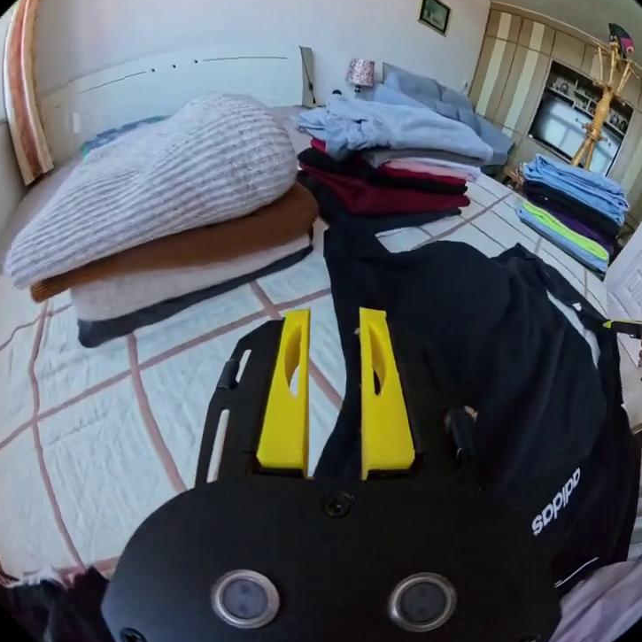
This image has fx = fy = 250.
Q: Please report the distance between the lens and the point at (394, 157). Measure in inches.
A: Estimated at 15.3 in.
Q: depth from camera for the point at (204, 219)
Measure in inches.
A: Close to 11.4 in.
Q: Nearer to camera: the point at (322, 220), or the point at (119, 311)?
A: It looks like the point at (119, 311) is nearer.
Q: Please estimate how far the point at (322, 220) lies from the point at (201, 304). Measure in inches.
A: Somewhere around 12.9 in.
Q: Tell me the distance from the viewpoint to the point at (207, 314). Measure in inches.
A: About 15.3 in.
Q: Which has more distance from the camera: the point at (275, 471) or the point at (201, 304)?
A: I'd go with the point at (201, 304).
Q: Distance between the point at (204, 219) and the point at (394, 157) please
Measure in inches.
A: About 13.8 in apart.
